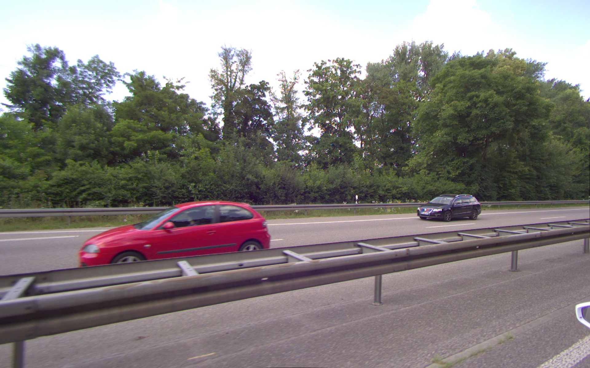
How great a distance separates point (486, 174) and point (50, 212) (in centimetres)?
3641

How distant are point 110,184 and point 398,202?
19.1 metres

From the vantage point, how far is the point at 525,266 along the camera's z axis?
21.7ft

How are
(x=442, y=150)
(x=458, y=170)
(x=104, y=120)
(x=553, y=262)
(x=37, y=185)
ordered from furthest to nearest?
(x=442, y=150), (x=458, y=170), (x=104, y=120), (x=37, y=185), (x=553, y=262)

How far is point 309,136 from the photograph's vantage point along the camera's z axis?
140 ft

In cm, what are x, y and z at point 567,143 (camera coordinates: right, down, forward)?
(3695, -555, 4135)

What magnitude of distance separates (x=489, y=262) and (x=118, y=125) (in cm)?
2955

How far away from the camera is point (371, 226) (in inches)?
541

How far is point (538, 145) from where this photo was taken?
37721 millimetres

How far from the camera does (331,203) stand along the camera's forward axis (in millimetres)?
19962

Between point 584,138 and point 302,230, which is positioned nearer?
point 302,230

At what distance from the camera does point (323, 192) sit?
21.6m

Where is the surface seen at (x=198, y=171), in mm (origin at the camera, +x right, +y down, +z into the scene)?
(-5788, -849, 17731)

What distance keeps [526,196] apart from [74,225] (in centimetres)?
4474

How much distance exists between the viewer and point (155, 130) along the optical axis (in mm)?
28707

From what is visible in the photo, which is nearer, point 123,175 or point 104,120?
point 123,175

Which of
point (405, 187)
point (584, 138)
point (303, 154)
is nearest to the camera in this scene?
point (405, 187)

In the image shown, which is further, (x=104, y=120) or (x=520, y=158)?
(x=520, y=158)

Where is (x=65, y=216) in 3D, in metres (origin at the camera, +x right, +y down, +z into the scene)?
(-10.45, 1.31, 13.64)

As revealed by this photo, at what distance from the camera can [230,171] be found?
18714 millimetres

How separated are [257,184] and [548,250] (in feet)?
50.8

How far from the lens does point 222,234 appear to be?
6624mm

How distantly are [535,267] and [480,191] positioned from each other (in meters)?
29.7
